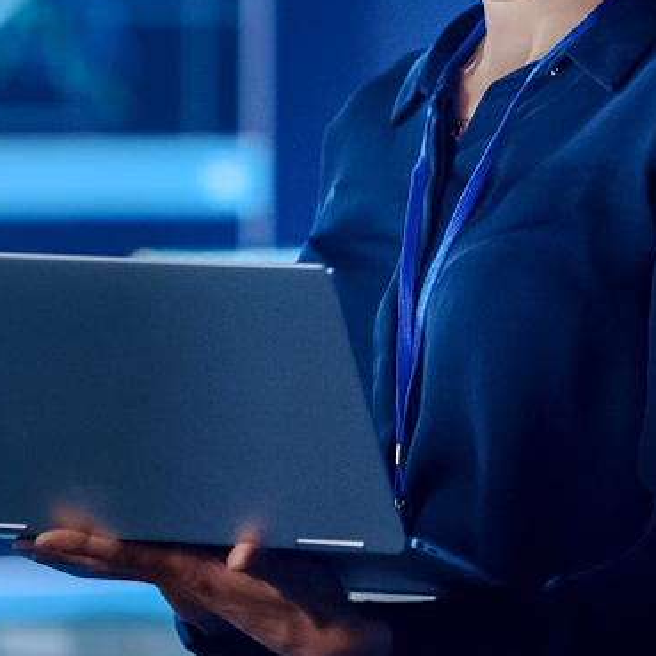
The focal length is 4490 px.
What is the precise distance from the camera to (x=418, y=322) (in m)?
3.00

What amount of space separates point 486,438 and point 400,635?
0.73 feet

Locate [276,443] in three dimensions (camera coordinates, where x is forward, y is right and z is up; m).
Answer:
(2.55, -0.03, -0.07)

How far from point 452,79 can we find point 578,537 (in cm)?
49

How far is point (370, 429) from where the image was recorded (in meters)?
2.50

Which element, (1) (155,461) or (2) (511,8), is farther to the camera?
(2) (511,8)

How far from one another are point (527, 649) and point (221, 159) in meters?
5.45

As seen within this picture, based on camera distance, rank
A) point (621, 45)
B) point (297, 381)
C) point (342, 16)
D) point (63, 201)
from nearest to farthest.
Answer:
point (297, 381), point (621, 45), point (342, 16), point (63, 201)

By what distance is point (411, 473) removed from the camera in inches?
117

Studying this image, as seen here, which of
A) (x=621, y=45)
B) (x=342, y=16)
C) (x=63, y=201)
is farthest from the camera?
(x=63, y=201)

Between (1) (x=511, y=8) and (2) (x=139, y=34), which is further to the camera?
(2) (x=139, y=34)

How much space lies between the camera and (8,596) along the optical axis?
7.89 meters

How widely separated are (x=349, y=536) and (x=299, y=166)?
1333mm

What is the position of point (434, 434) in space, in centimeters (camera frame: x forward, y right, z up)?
(295, 7, -7)

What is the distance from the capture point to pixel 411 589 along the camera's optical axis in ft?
8.81

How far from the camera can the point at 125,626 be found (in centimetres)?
692

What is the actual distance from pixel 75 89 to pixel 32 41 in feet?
0.37

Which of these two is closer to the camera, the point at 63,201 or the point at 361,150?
the point at 361,150

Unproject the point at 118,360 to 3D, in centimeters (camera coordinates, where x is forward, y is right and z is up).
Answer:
(256, -12, -2)

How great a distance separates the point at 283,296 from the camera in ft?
8.07

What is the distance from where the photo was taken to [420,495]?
297cm

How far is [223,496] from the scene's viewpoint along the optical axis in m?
2.59

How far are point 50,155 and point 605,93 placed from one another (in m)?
5.06
